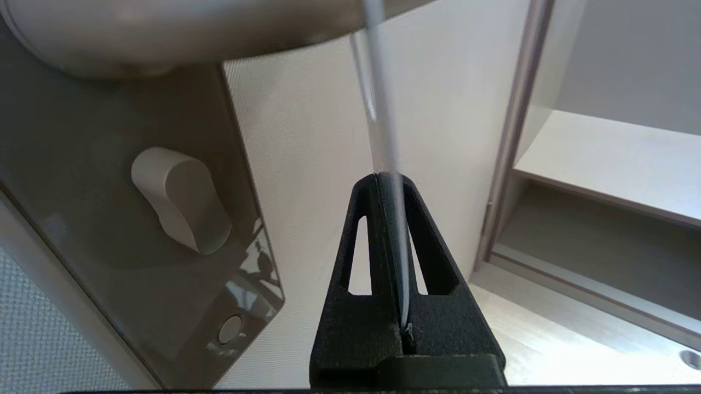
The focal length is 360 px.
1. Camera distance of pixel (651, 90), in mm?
I'd say 1148 millimeters.
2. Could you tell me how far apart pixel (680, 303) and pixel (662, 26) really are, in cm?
About 82.3 centimeters, straight-line.
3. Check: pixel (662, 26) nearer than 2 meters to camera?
Yes.
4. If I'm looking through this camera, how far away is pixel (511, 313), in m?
Approximately 1.114 meters.
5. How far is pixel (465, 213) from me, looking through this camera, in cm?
Roughly 84.2 centimeters.
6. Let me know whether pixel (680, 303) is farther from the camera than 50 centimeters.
Yes.
